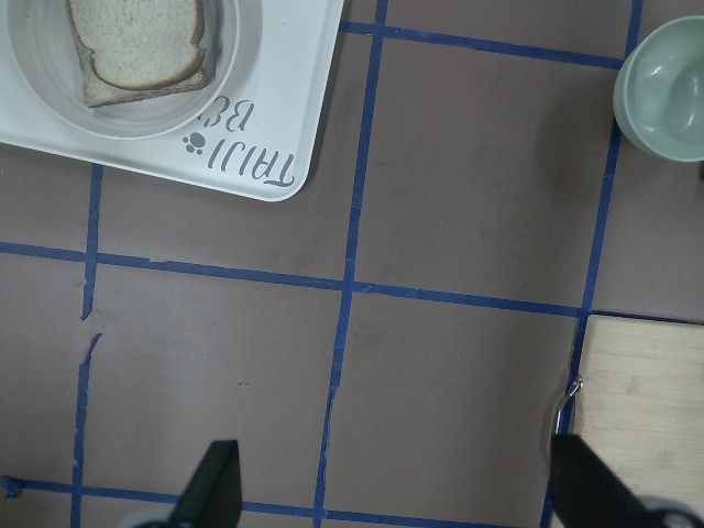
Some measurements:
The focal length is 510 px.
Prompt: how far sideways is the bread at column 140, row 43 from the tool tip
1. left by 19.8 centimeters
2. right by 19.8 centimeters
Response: 1

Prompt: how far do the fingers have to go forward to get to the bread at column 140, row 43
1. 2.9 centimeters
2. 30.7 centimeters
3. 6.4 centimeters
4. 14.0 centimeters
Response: 2

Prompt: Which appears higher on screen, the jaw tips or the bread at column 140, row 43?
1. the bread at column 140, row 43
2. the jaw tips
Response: 1

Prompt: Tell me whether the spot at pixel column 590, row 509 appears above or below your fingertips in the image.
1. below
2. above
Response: 1

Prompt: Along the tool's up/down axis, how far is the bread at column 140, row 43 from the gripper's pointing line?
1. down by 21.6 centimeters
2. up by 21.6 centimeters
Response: 2

